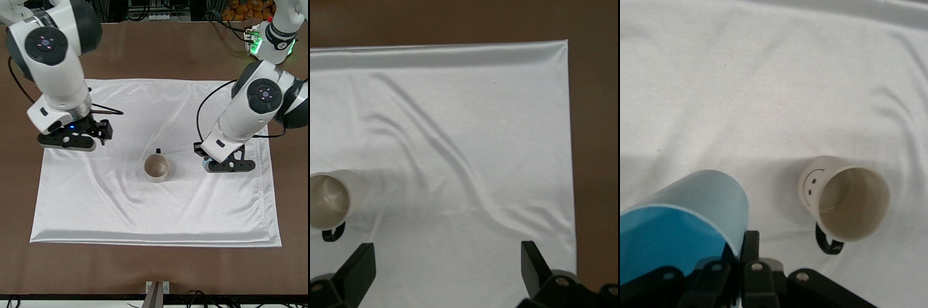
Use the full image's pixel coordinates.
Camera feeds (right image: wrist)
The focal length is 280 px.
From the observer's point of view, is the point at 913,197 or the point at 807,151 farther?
the point at 913,197

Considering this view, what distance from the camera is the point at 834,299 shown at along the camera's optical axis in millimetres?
98

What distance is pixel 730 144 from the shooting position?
1.217 feet

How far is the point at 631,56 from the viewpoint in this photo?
330mm

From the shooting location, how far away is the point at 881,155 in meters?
0.417

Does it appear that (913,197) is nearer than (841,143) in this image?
No

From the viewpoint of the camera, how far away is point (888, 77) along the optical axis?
0.400m

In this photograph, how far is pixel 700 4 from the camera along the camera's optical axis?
336 mm

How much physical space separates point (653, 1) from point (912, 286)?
1.872ft

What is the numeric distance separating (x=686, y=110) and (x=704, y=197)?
0.229 meters

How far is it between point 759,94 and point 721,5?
12.1cm

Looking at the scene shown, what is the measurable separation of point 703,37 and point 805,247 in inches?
12.89

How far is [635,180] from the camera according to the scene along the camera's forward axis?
35.4cm

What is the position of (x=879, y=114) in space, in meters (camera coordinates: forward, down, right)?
(0.406, -0.058, 0.153)

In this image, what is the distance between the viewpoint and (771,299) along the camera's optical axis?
9.1 centimetres

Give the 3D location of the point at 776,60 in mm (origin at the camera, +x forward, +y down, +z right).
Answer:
(366, -124, 3)

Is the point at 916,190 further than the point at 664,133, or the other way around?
the point at 916,190

